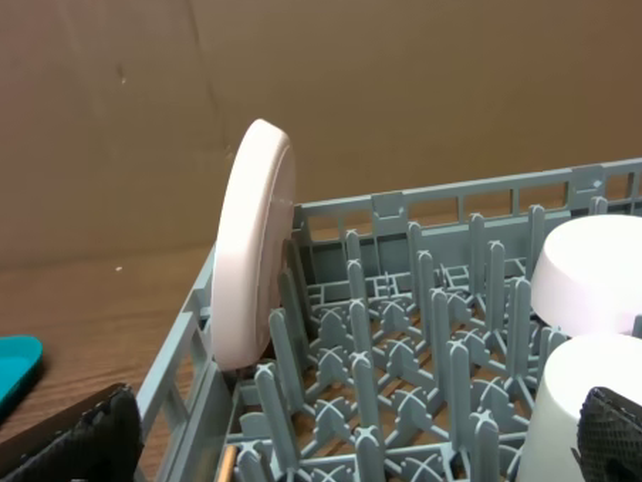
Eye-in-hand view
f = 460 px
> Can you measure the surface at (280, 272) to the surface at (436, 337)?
Close to 11.7 centimetres.
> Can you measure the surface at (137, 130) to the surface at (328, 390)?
Close to 42.0 centimetres.
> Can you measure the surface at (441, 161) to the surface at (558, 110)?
Close to 15.7 centimetres.
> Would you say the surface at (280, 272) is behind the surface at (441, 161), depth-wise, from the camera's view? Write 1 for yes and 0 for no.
0
